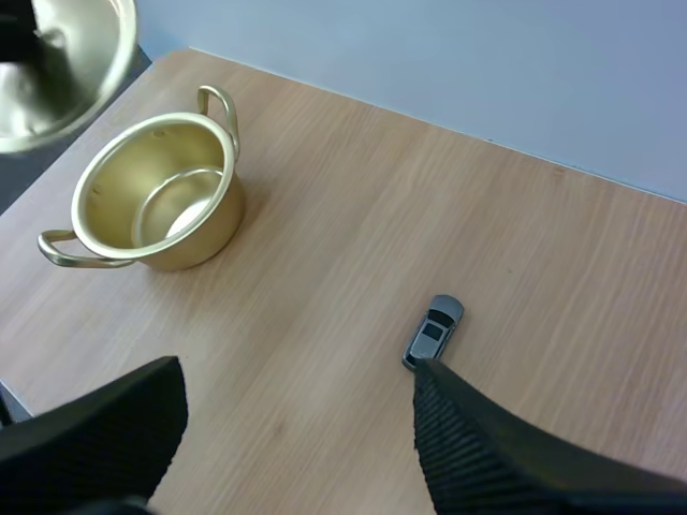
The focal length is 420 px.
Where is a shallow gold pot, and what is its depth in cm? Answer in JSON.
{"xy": [158, 201], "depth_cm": 44.7}
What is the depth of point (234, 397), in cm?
34.7
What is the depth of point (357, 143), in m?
0.441
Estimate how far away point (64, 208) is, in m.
0.496
